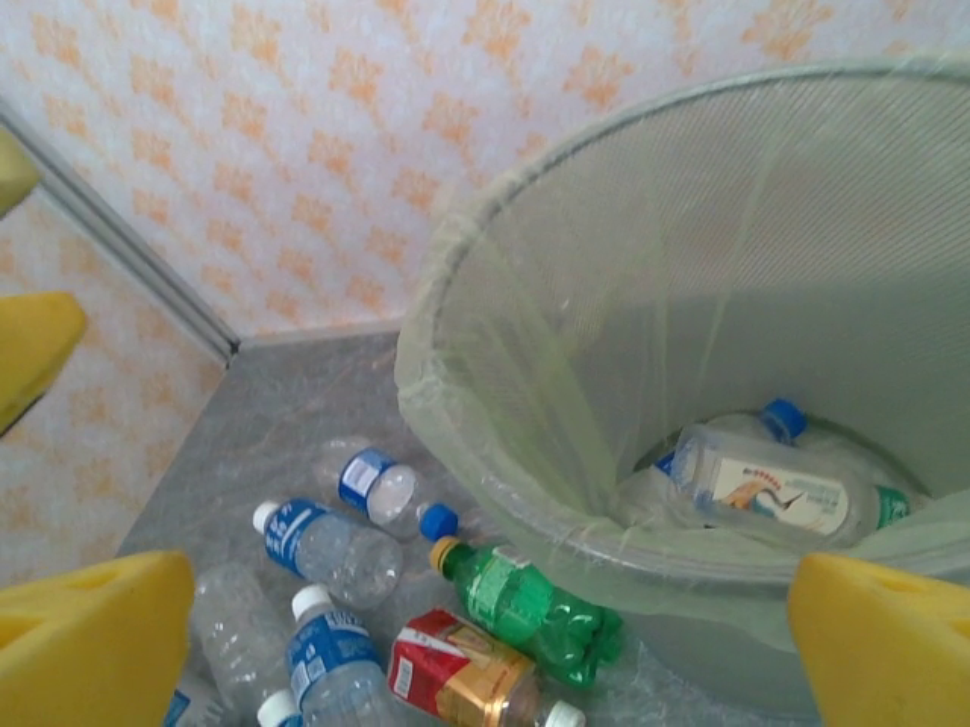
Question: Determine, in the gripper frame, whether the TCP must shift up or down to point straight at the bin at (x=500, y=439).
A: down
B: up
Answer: A: down

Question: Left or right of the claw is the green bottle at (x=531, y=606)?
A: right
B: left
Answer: A: right

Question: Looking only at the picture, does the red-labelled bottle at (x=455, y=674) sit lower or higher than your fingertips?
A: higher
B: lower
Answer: B: lower

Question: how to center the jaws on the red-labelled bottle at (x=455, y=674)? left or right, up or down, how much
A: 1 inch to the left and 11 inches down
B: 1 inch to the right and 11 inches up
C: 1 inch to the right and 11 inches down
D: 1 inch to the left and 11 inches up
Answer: A: 1 inch to the left and 11 inches down

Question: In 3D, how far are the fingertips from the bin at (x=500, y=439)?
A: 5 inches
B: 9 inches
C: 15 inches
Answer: A: 5 inches

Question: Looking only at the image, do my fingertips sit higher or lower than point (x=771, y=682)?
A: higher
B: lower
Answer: A: higher

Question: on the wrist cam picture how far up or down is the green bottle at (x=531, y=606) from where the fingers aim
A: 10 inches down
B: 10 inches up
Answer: A: 10 inches down

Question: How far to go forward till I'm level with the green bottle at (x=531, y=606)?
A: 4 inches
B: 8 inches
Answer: B: 8 inches

